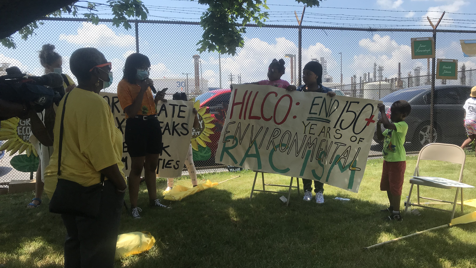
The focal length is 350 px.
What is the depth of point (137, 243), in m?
3.199
